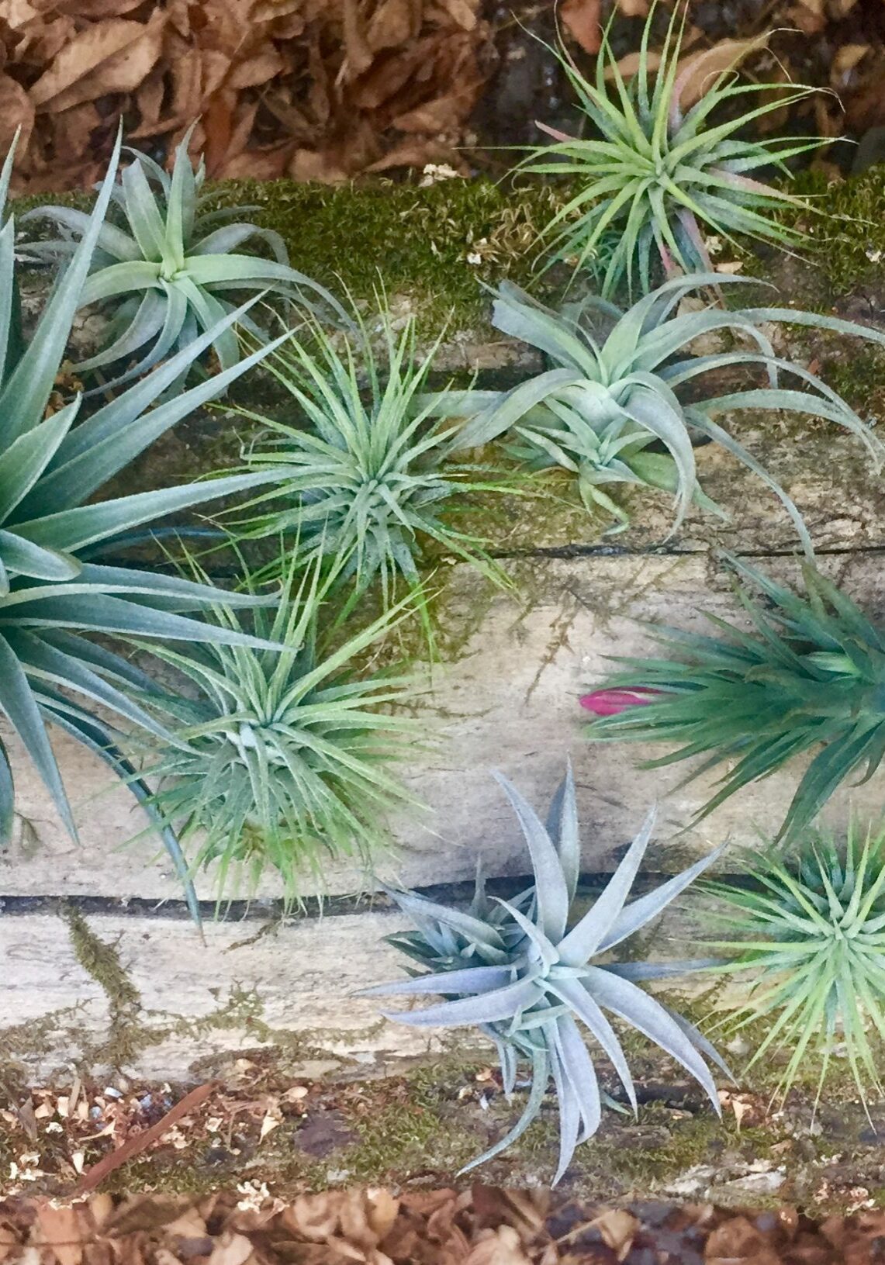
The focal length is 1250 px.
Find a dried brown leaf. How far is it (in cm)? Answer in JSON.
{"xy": [100, 62], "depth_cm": 50.3}
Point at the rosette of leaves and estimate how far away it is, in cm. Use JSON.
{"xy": [549, 973], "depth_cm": 38.8}
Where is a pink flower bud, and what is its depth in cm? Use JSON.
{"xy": [617, 699], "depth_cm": 41.7}
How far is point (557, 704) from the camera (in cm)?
42.7
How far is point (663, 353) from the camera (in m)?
0.37
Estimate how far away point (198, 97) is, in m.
0.51
